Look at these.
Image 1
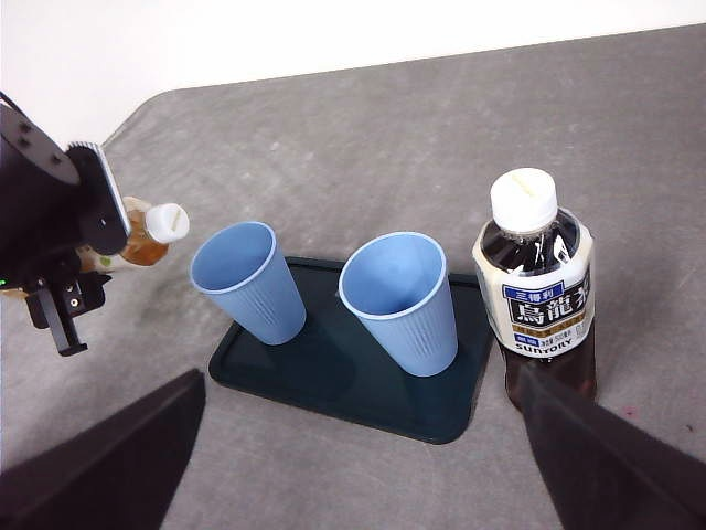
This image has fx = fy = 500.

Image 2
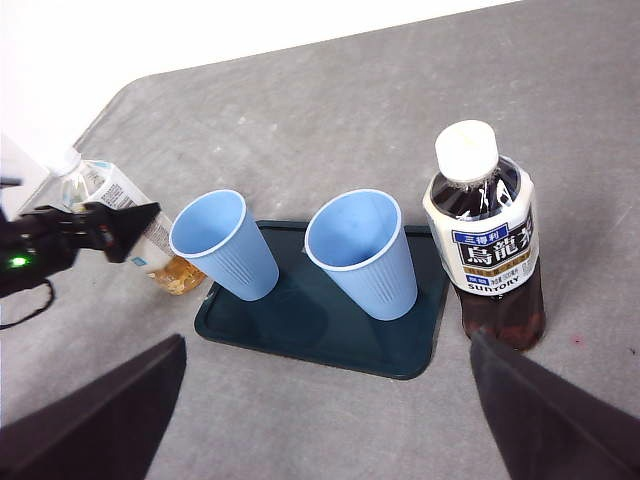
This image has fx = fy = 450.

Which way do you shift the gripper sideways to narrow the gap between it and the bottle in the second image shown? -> Right
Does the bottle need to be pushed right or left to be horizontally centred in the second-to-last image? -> Left
